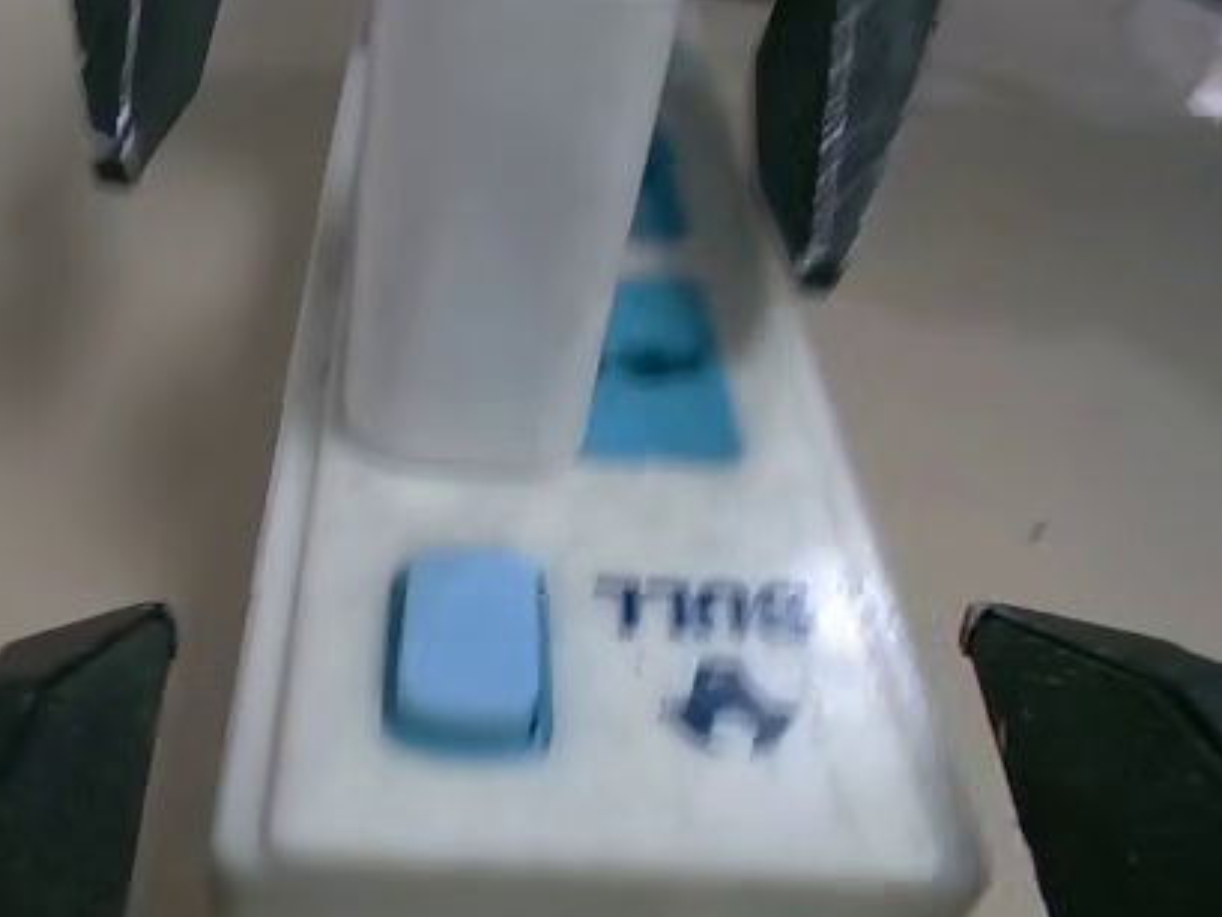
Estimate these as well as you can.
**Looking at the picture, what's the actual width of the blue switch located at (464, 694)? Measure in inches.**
around 0.5 in

